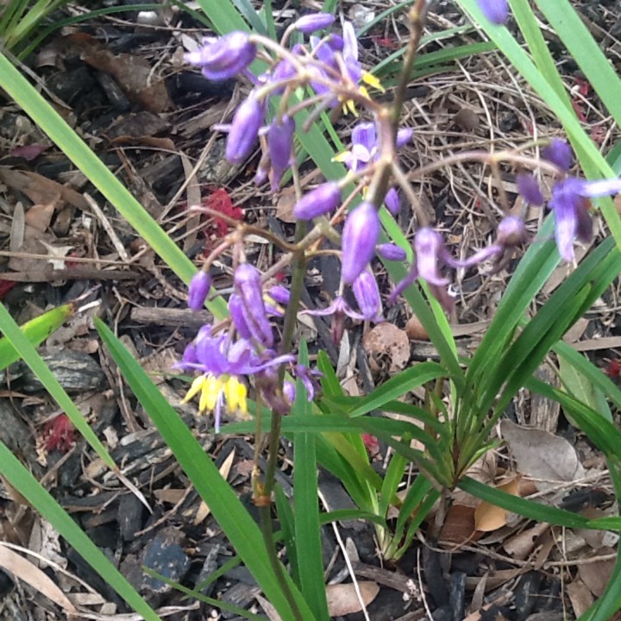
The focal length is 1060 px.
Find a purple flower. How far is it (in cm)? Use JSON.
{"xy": [225, 370], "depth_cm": 24.5}
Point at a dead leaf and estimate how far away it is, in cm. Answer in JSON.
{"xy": [132, 78], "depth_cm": 48.1}
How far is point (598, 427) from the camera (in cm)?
31.4
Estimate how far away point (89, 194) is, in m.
0.46
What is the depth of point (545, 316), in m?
0.30
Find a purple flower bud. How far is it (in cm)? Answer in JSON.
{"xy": [359, 241], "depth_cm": 20.5}
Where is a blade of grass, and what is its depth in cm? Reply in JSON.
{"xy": [306, 506], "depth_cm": 30.5}
